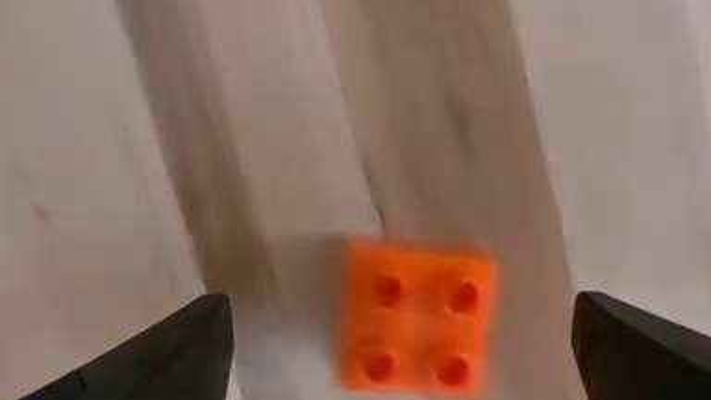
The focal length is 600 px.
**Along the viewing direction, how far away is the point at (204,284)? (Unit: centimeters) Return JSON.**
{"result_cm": 14.4}

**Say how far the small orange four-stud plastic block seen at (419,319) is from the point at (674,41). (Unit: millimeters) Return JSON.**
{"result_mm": 94}

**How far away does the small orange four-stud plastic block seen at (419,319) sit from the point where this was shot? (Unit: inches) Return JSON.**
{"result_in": 5.1}

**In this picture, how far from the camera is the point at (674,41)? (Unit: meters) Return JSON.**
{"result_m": 0.149}

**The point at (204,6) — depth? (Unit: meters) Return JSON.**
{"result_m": 0.138}

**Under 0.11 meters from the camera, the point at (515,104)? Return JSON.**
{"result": false}

